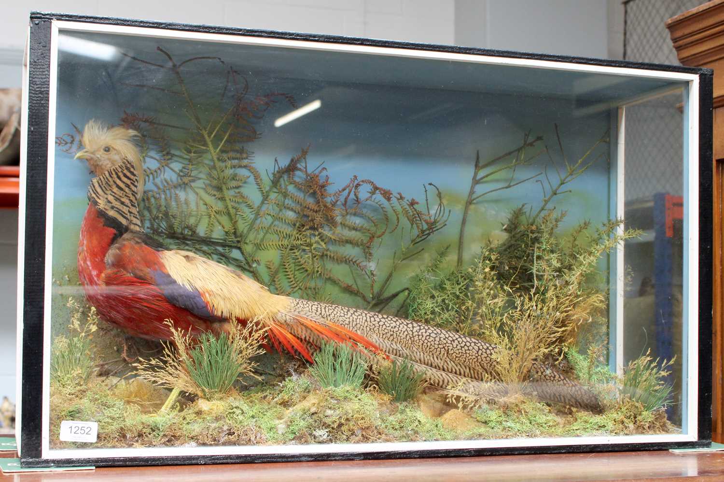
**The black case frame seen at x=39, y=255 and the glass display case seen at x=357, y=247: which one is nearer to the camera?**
The black case frame, by the look of it.

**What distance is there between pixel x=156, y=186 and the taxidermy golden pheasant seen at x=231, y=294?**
Just about 0.18 m.

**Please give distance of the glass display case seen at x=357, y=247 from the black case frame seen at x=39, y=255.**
approx 0.45 m

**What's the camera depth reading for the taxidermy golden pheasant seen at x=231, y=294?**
Looks like 1.49 m.

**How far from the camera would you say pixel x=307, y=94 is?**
The depth is 1.48 m.

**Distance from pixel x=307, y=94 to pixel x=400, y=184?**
About 0.19 m apart.

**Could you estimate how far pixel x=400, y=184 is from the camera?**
Its depth is about 1.54 m.

